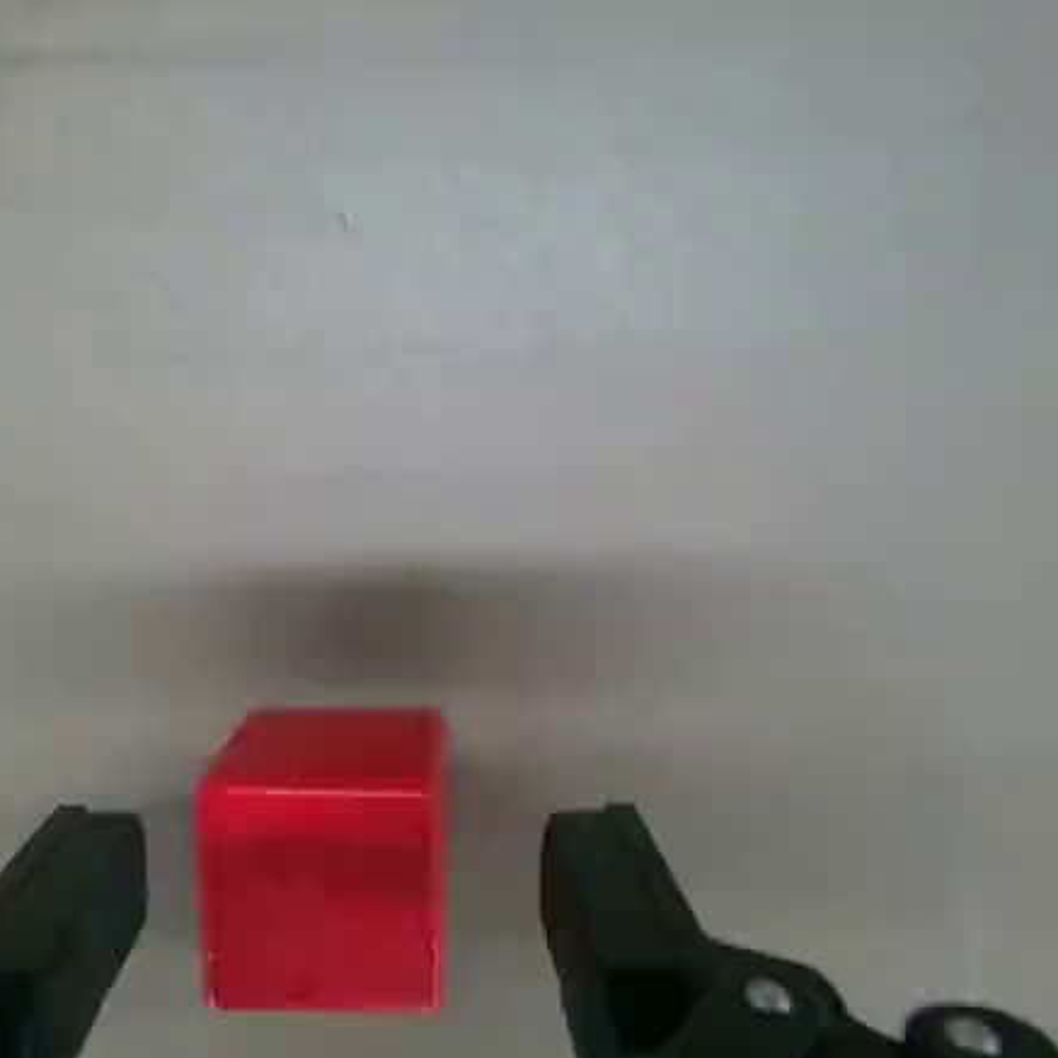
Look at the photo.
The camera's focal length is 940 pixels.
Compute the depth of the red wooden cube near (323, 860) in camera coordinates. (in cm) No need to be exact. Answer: 18 cm
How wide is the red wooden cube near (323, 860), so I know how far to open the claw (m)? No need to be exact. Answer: 0.05 m
